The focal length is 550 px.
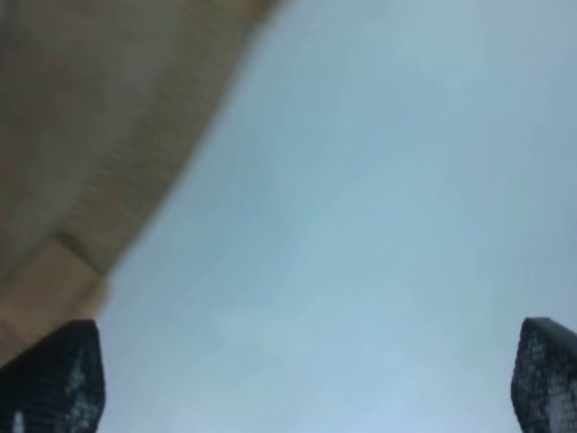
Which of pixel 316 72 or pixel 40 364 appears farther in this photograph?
pixel 316 72

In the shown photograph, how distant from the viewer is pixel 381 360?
0.27 m

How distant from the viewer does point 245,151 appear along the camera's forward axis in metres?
0.26

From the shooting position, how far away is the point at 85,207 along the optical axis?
0.26 m

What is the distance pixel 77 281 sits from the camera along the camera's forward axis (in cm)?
26.9

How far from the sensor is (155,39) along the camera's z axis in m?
0.25

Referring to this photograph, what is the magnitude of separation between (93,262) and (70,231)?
1.8 centimetres

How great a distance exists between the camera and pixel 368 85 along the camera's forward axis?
25.4 cm

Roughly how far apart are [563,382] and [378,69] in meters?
0.17

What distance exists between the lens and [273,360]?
27.2cm

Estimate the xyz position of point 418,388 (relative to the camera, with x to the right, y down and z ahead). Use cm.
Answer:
(6.2, 8.3, 27.0)

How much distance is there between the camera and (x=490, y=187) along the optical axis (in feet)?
0.84

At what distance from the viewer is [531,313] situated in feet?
0.86

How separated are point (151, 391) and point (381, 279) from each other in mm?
128

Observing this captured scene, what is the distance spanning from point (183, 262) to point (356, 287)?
8.5cm

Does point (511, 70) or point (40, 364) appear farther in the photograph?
point (511, 70)

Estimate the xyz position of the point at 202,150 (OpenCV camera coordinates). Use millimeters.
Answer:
(-42, -32, 261)

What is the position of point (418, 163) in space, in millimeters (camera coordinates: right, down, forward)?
(60, -25, 257)

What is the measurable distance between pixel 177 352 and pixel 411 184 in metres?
0.14

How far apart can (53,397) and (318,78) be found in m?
0.19
